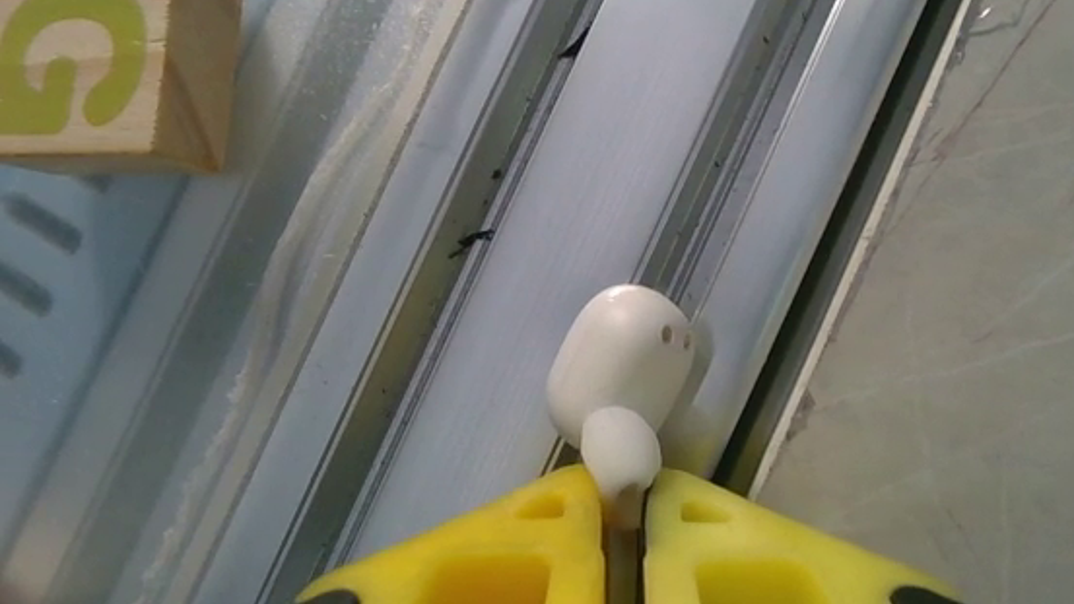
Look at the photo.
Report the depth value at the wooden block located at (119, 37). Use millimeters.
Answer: about 101 millimeters
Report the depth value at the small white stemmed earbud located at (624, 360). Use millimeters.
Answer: about 91 millimeters
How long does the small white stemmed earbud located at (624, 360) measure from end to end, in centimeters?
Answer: about 2 centimeters
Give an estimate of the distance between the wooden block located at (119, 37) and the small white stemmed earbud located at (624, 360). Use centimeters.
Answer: about 8 centimeters
